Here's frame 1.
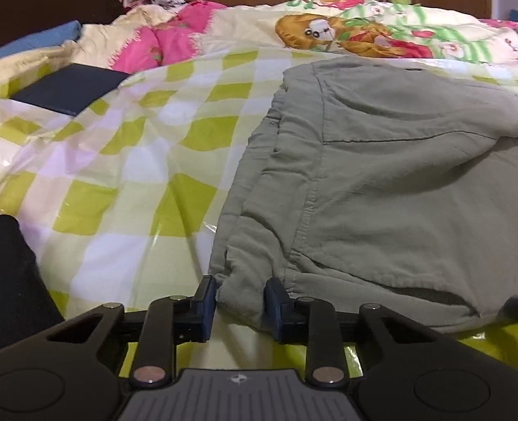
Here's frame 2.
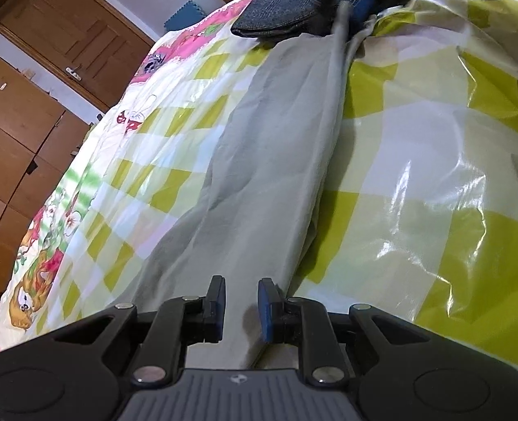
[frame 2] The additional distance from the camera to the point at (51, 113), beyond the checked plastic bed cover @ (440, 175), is 161 cm.
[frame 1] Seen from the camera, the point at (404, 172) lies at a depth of 21 cm.
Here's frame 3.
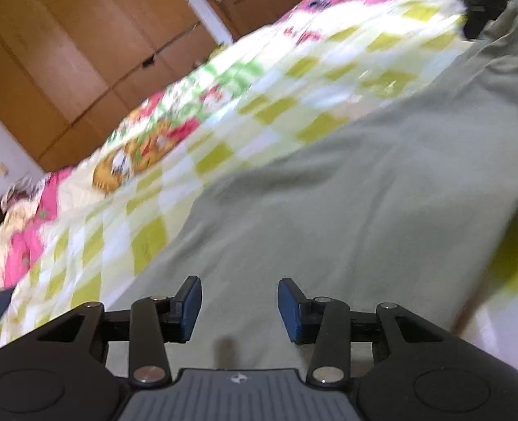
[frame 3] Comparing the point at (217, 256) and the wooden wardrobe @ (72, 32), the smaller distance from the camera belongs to the point at (217, 256).
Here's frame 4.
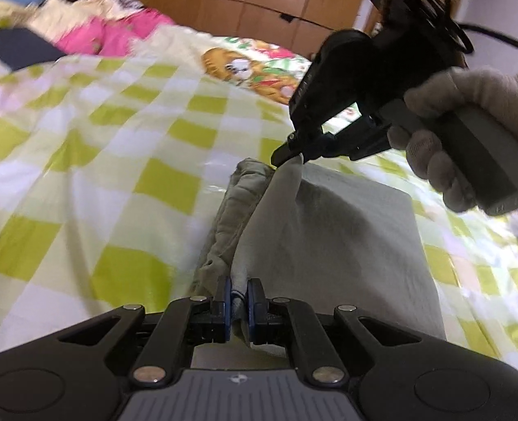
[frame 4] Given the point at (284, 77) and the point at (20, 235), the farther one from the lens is the point at (284, 77).
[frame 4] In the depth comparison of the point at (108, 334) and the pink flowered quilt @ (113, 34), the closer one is the point at (108, 334).
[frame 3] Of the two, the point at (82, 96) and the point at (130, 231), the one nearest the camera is the point at (130, 231).
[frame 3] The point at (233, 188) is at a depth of 28 cm.
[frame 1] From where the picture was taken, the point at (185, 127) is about 31 cm away.
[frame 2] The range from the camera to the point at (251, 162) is 22 cm.
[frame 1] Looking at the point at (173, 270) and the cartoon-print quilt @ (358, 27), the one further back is the cartoon-print quilt @ (358, 27).
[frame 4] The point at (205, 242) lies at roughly 23 cm from the camera.
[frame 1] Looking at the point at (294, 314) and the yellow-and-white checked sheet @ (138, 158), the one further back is the yellow-and-white checked sheet @ (138, 158).
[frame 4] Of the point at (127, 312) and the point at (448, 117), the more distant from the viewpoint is the point at (448, 117).
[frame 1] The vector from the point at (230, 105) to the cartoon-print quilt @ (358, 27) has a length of 43 cm.
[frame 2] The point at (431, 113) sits 14 cm from the camera.
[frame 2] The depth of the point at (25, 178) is 168 cm.
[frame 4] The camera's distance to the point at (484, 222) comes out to 48 cm.
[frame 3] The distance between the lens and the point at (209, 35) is 196 cm.
